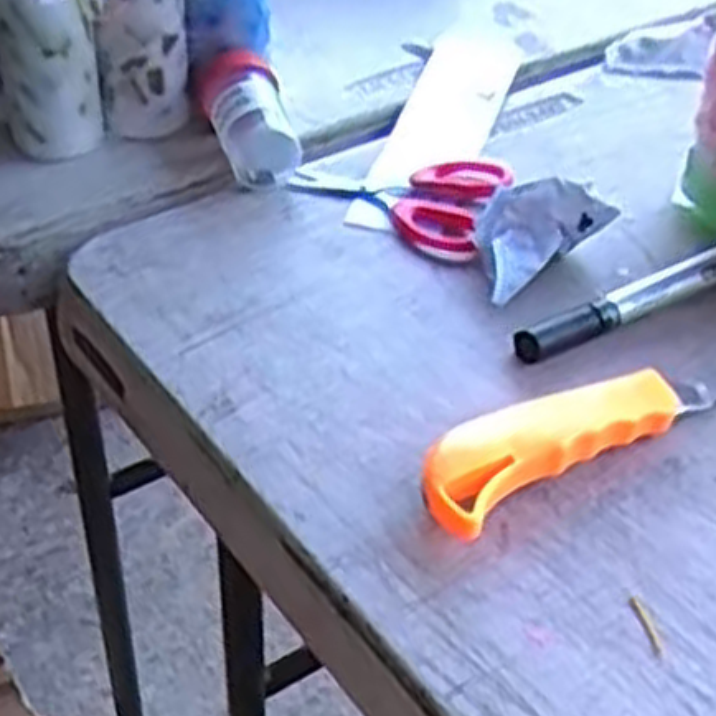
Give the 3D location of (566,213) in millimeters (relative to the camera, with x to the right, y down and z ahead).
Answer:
(101, -69, 580)

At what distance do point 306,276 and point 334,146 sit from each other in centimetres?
12.6

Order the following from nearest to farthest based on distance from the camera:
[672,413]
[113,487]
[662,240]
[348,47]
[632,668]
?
[632,668] < [672,413] < [662,240] < [348,47] < [113,487]

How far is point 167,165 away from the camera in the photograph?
0.646 metres

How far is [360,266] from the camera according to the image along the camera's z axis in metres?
0.582

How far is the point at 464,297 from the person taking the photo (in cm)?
56.3

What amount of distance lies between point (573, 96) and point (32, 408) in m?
0.919

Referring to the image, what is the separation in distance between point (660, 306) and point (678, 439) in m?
0.086

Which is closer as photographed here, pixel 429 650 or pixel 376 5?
pixel 429 650

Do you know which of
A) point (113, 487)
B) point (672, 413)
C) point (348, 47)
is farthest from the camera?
point (113, 487)

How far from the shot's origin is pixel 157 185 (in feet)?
2.070

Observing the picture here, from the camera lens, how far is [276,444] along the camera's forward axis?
0.481 metres

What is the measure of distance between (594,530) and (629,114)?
34.5cm

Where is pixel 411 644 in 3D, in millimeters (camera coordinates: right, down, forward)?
(19, 101, 408)

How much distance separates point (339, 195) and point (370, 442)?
0.625 feet

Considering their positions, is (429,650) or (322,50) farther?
(322,50)

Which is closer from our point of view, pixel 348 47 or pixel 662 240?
pixel 662 240

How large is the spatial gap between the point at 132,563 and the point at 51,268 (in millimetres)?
819

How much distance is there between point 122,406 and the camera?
538 mm

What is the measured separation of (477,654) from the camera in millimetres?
407

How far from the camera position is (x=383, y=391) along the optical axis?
0.507 m

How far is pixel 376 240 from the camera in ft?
1.968

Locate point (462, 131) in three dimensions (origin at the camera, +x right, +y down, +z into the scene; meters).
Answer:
(0.059, -0.129, 0.682)
